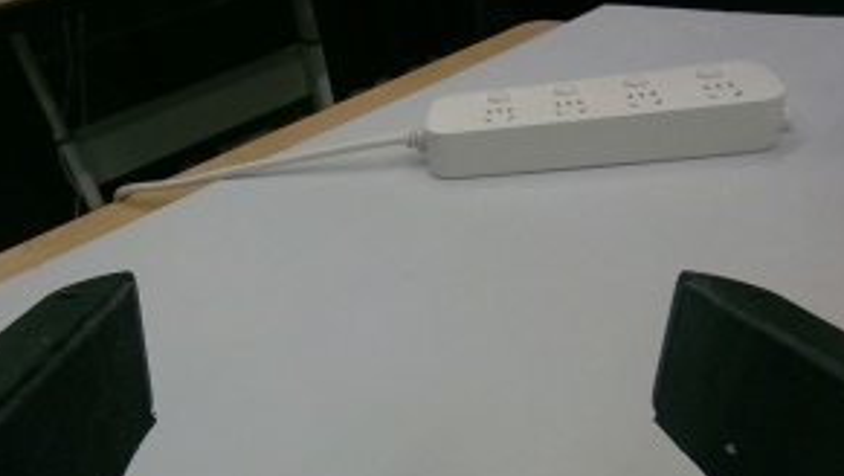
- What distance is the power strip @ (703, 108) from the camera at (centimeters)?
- It's about 35.1 centimeters away.
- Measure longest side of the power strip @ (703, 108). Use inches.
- Approximately 7.7 inches.
